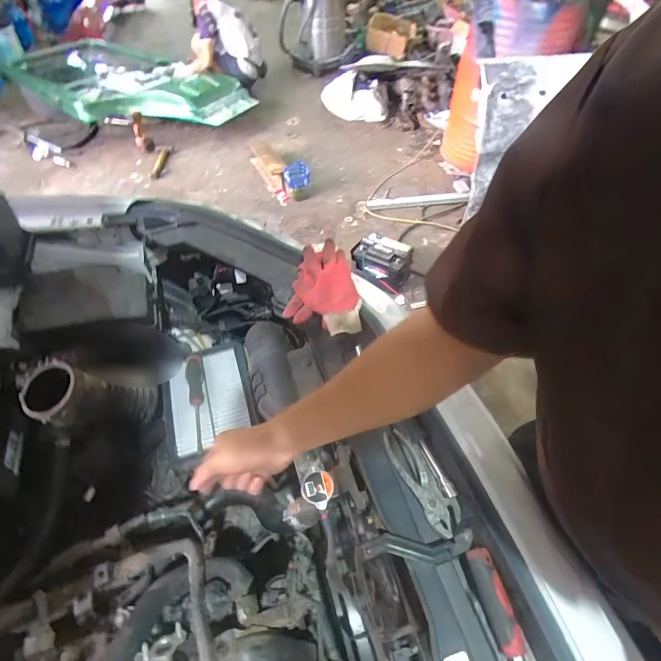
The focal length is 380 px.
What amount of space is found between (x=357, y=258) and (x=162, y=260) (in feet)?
3.562

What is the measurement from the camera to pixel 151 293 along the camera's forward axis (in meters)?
0.790

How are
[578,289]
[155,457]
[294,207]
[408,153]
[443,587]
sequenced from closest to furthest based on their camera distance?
1. [578,289]
2. [443,587]
3. [155,457]
4. [294,207]
5. [408,153]

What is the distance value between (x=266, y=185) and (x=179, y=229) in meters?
1.878

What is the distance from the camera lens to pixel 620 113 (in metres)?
0.196

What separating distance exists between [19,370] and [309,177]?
2.095m

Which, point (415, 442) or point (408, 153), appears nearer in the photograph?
point (415, 442)

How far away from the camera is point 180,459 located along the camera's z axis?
2.245ft

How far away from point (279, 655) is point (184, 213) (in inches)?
30.16

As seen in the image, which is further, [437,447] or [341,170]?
[341,170]

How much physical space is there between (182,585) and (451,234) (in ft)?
6.987

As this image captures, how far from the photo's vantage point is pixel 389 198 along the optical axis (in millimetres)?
2405

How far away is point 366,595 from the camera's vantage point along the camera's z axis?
46.8 centimetres

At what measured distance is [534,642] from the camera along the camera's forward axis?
0.416 meters

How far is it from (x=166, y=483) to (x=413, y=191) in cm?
225.9

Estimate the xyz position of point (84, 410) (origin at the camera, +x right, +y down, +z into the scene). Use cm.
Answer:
(-38.9, 12.6, 60.1)

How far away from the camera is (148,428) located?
726 millimetres

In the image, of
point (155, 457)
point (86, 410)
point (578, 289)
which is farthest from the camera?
point (155, 457)

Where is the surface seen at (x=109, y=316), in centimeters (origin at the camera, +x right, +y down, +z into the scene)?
(-41.3, -2.6, 71.0)

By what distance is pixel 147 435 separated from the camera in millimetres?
721

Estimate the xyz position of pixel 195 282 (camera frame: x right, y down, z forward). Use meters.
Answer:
(-0.339, -0.120, 0.954)

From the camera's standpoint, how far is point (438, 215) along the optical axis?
2.260 meters
